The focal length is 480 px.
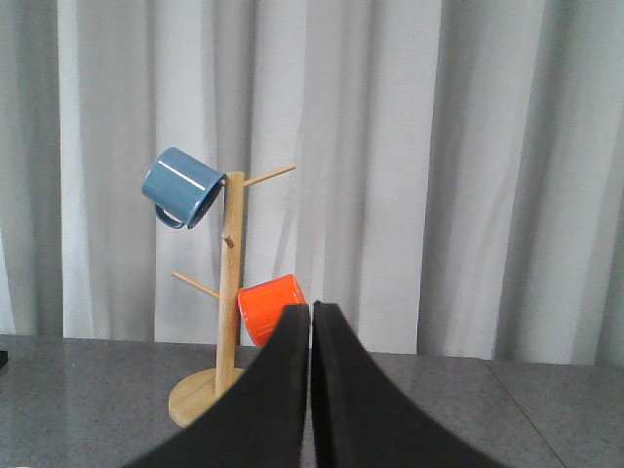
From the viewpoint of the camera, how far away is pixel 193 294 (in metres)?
0.73

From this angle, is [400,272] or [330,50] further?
[400,272]

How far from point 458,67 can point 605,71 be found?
0.651ft

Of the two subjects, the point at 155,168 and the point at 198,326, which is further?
the point at 198,326

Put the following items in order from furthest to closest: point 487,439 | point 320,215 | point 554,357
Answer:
point 554,357, point 320,215, point 487,439

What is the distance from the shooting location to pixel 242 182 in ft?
1.78

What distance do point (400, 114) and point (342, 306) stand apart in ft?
0.99

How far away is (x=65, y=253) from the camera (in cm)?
70.3

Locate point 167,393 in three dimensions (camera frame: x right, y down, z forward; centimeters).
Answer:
(-17.9, 21.6, 61.2)

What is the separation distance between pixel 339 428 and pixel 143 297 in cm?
72.6

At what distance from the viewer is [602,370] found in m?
0.76

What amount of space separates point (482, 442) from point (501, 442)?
2.4cm

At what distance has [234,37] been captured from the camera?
66.4 centimetres

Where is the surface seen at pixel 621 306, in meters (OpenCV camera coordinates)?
(0.484, 0.130, 0.751)

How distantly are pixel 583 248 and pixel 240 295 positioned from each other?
1.695 feet

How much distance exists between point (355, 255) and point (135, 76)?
0.41 metres

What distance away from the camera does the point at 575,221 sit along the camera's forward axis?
714 millimetres

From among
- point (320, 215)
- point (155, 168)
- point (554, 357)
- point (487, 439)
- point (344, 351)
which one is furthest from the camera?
point (554, 357)

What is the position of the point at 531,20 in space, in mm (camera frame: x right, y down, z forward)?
(297, -268, 645)

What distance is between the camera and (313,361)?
0.325 ft

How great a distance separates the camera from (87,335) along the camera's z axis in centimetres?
73.8

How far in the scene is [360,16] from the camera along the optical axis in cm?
65.1

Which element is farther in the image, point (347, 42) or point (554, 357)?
point (554, 357)
